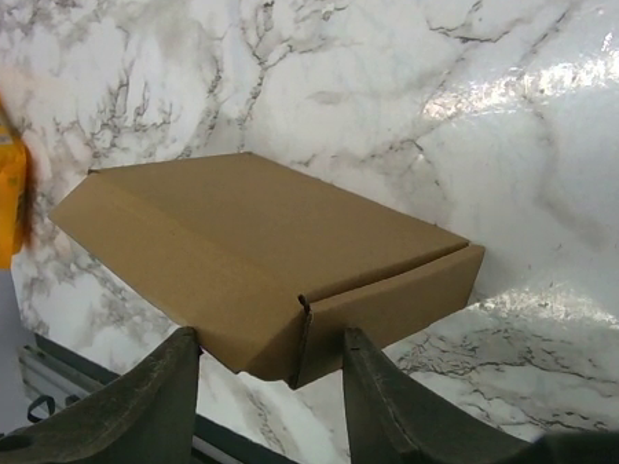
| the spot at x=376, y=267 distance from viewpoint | 15.7 centimetres |
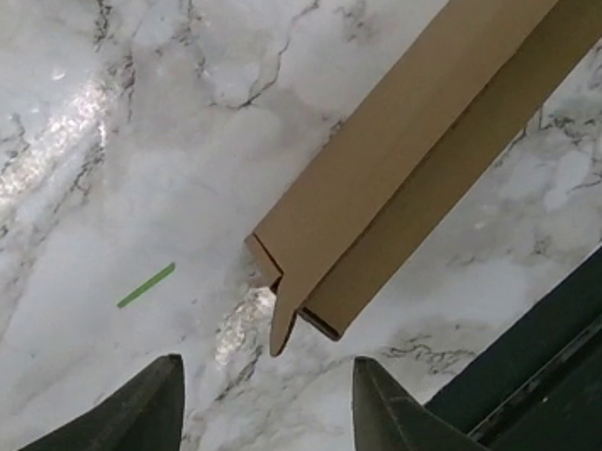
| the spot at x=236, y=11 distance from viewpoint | 25.4 centimetres |
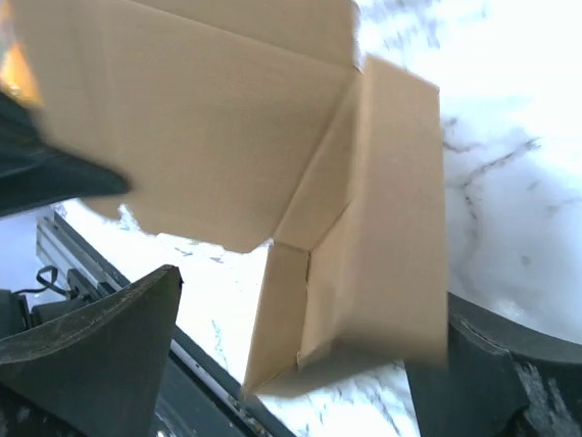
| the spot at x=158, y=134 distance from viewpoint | 15.5 centimetres |
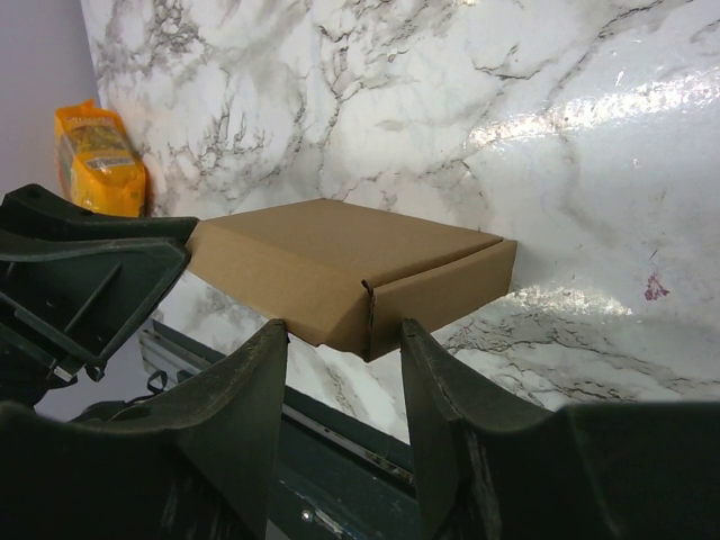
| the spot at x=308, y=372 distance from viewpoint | 33.4 centimetres |
